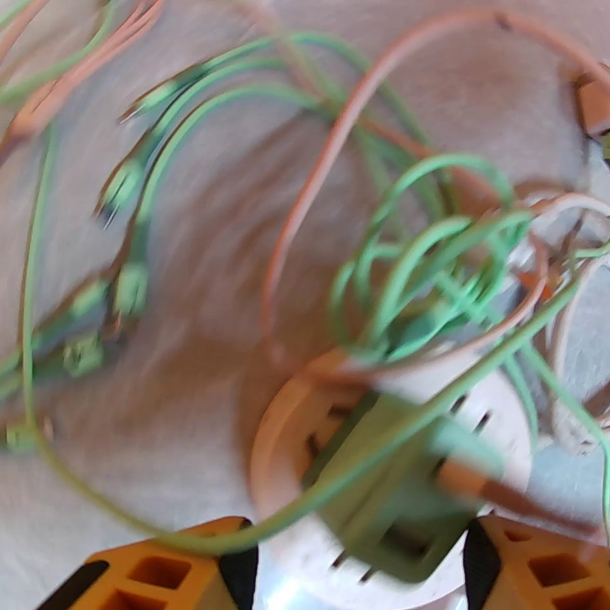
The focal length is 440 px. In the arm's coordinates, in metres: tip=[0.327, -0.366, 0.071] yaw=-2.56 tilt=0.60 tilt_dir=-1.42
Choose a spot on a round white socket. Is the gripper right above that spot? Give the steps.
Round white socket: at (277, 466)
Going straight down, the gripper lands at: (324, 513)
Offset right in the picture ≈ -0.004 m
Offset up in the picture ≈ 0.001 m
Picture right, in the arm's axes = (cos(yaw), sin(yaw)) = (cos(-2.56), sin(-2.56)) = (-0.836, -0.549)
Picture up, in the arm's axes = (-sin(yaw), cos(yaw)) = (0.549, -0.836)
Move = offset right × picture right + offset up × picture up = -0.004 × (-0.836, -0.549) + 0.001 × (0.549, -0.836) = (0.004, 0.001) m
Target = tip + move = (0.327, -0.366) + (0.004, 0.001) = (0.331, -0.365) m
Length of the move = √(0.004² + 0.001²) = 0.004 m
Lined up (within 0.02 m)? 0.004 < 0.02, so yes
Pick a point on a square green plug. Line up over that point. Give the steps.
Square green plug: at (384, 486)
Going straight down, the gripper lands at: (324, 513)
Offset right in the picture ≈ 0.010 m
Offset up in the picture ≈ 0.009 m
Picture right, in the arm's axes = (cos(yaw), sin(yaw)) = (cos(-2.56), sin(-2.56)) = (-0.836, -0.549)
Picture up, in the arm's axes = (-sin(yaw), cos(yaw)) = (0.549, -0.836)
Move = offset right × picture right + offset up × picture up = 0.010 × (-0.836, -0.549) + 0.009 × (0.549, -0.836) = (-0.003, -0.013) m
Target = tip + move = (0.327, -0.366) + (-0.003, -0.013) = (0.324, -0.379) m
Length of the move = √((-0.003)² + (-0.013)²) = 0.013 m
Lined up before the move (within 0.02 m)? 0.013 < 0.02, so yes
